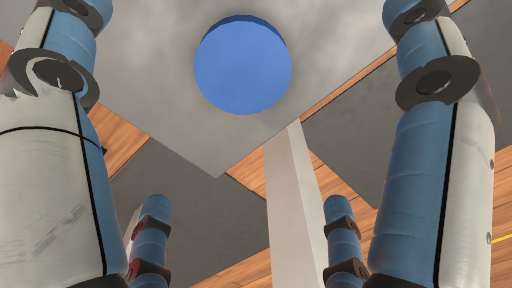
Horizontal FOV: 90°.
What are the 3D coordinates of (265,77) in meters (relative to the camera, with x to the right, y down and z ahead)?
(0.007, -0.048, 0.186)

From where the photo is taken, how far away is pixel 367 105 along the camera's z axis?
1194 millimetres

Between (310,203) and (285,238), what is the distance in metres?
0.120

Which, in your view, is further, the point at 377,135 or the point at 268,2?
the point at 377,135

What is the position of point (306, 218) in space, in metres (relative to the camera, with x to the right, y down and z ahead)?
(0.122, 0.180, 0.620)

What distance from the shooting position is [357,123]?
125.7 cm

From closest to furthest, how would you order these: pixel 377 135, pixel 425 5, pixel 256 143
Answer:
pixel 425 5
pixel 256 143
pixel 377 135

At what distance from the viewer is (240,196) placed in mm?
1581

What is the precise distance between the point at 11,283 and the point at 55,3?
0.237 ft

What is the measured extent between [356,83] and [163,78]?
3.532 feet

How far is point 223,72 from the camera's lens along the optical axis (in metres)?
0.183

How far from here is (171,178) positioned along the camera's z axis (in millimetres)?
1468

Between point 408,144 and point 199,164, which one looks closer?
point 408,144

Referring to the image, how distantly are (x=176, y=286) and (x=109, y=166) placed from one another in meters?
1.516

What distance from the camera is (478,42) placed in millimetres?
1024

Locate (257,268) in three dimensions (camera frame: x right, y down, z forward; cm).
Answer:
(1.3, 106.9, 219.9)

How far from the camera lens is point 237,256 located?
2.040 meters

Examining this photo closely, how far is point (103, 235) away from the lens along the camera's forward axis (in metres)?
0.046

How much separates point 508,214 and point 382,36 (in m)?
2.382

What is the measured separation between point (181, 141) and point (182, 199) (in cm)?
143.9

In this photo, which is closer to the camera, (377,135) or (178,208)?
(377,135)

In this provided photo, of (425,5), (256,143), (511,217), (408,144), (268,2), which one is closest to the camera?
(408,144)

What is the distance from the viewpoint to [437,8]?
7.6cm
